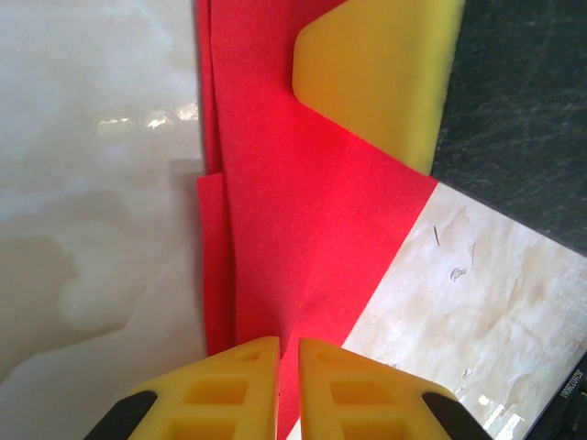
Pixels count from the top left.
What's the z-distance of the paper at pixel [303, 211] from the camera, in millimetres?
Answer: It's roughly 92 millimetres from the lens.
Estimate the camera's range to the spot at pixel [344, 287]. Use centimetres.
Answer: Roughly 11.0 centimetres from the viewpoint.
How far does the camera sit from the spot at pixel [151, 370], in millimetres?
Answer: 82 millimetres from the camera.
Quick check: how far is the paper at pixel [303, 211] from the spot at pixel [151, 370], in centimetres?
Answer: 5.2 centimetres
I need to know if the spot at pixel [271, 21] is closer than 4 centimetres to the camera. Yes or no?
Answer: No
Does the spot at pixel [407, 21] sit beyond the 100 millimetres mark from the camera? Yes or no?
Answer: No
